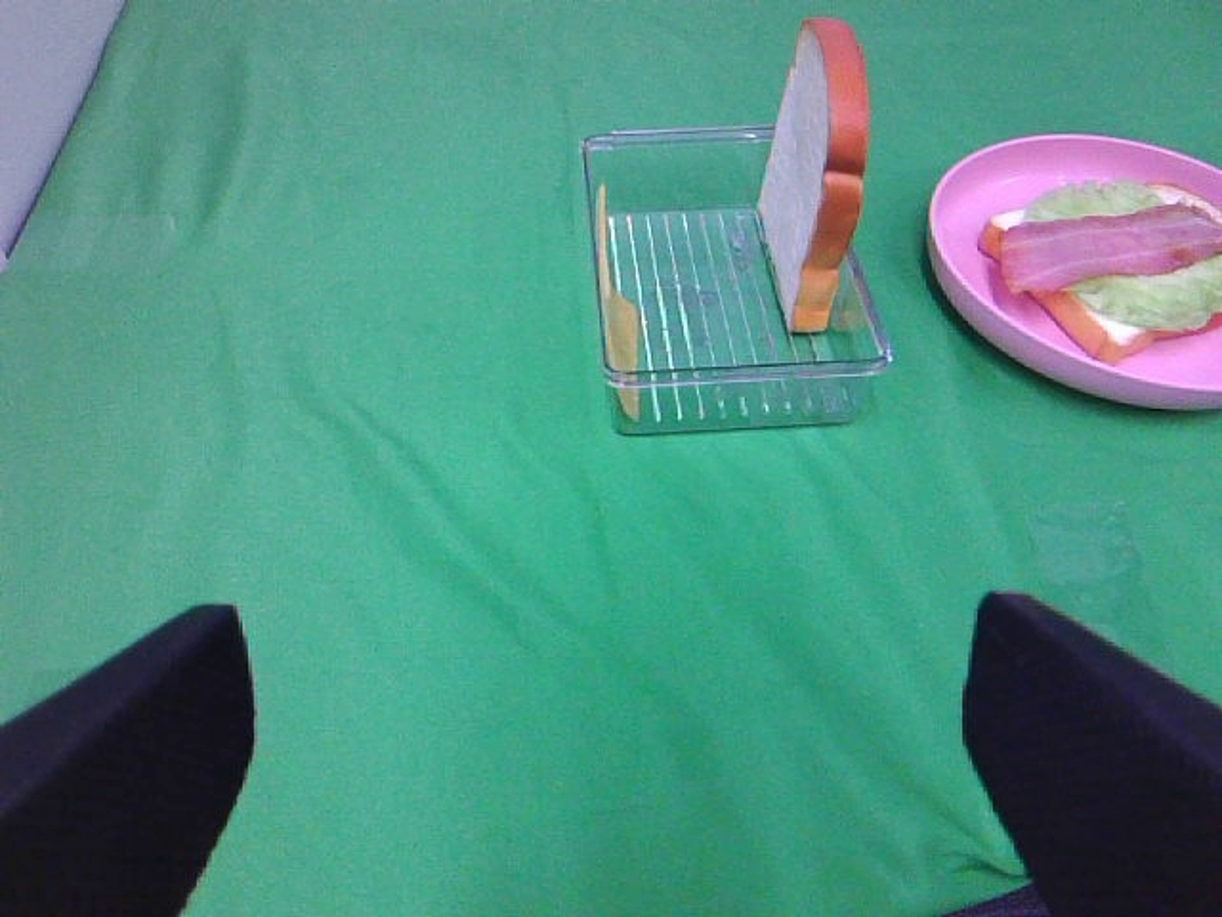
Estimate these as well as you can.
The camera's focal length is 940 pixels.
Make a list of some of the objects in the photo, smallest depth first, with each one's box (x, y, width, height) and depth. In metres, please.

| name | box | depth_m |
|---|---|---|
| bread slice | [758, 17, 113, 315] | 0.455 |
| bread slice | [980, 183, 242, 182] | 0.477 |
| pink plate | [928, 134, 294, 275] | 0.480 |
| lettuce leaf | [1023, 180, 199, 151] | 0.485 |
| bacon slice | [1001, 204, 221, 88] | 0.494 |

